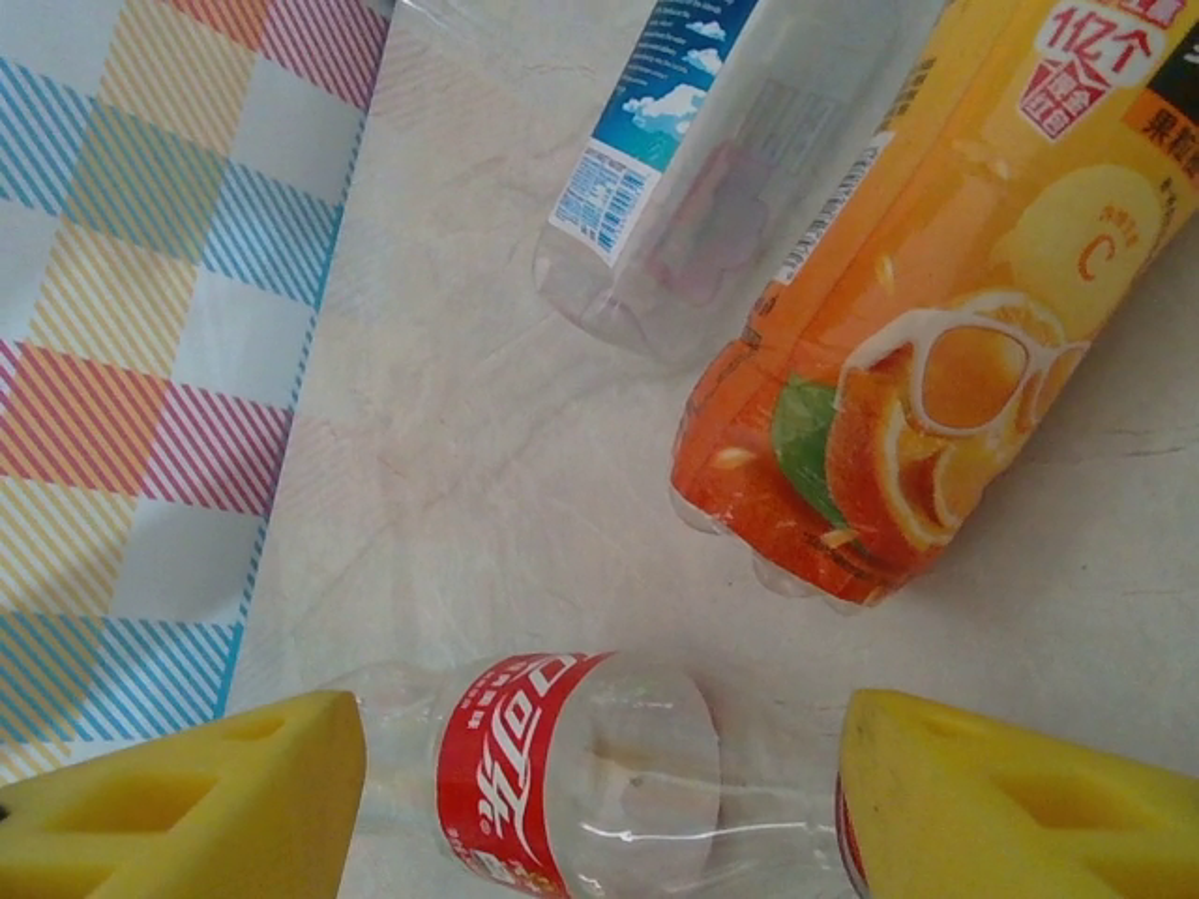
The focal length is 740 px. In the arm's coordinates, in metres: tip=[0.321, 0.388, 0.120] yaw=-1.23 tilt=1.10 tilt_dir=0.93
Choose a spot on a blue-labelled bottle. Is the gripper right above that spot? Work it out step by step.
Blue-labelled bottle: pixel (712, 150)
Where the gripper would land: (959, 730)
Gap right in the picture ≈ -0.018 m
Gap up in the picture ≈ 0.144 m
Picture right, in the arm's axes = (cos(yaw), sin(yaw)) = (cos(-1.23), sin(-1.23)) = (0.334, -0.942)
Picture up, in the arm's axes = (-sin(yaw), cos(yaw)) = (0.942, 0.334)
Move = gap right · picture right + gap up · picture up = -0.018 · (0.334, -0.942) + 0.144 · (0.942, 0.334) = (0.130, 0.065) m
Goal = tip + move = (0.321, 0.388) + (0.130, 0.065) = (0.451, 0.453) m
Length of the move = √(0.130² + 0.065²) = 0.145 m
Lined up (within 0.02 m)? 0.145 ≥ 0.02, so no
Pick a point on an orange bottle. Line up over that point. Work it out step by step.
Orange bottle: pixel (918, 319)
Where the gripper would land: (959, 730)
Gap right in the picture ≈ 0.030 m (measured parallel to the ground, though from here the point appears left of the landing spot)
Gap up in the picture ≈ 0.065 m
Picture right, in the arm's axes = (cos(yaw), sin(yaw)) = (cos(-1.23), sin(-1.23)) = (0.334, -0.942)
Picture up, in the arm's axes = (-sin(yaw), cos(yaw)) = (0.942, 0.334)
Move = gap right · picture right + gap up · picture up = 0.030 · (0.334, -0.942) + 0.065 · (0.942, 0.334) = (0.071, -0.007) m
Goal = tip + move = (0.321, 0.388) + (0.071, -0.007) = (0.392, 0.381) m
Length of the move = √(0.071² + (-0.007)²) = 0.071 m
Lined up already (within 0.02 m)? 0.071 ≥ 0.02, so no
